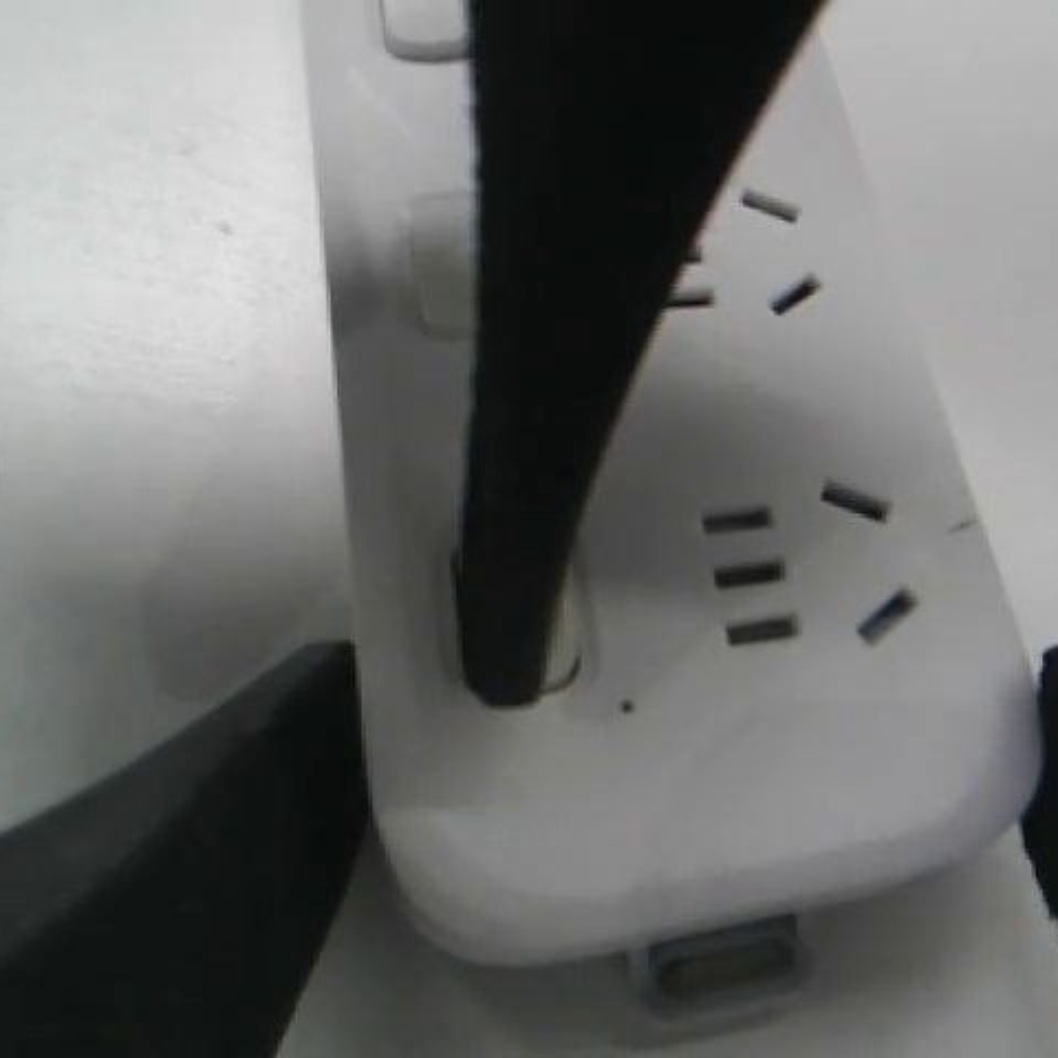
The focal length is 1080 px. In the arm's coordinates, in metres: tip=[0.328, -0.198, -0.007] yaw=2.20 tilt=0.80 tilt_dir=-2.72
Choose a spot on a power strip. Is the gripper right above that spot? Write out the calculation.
Power strip: at (719, 774)
Where the gripper would land: (707, 769)
Offset right in the picture ~ -0.002 m
Offset up in the picture ~ -0.002 m
Picture right, in the arm's axes = (cos(yaw), sin(yaw)) = (cos(2.20), sin(2.20)) = (-0.589, 0.808)
Picture up, in the arm's axes = (-sin(yaw), cos(yaw)) = (-0.808, -0.589)
Move = offset right * picture right + offset up * picture up = -0.002 * (-0.589, 0.808) + (-0.002) * (-0.808, -0.589) = (0.003, 0.000) m
New position = tip + move = (0.328, -0.198) + (0.003, 0.000) = (0.331, -0.198) m
Length of the move = sqrt(0.003**2 + 0.000**2) = 0.003 m
Lined up (within 0.02 m)? 0.003 < 0.02, so yes
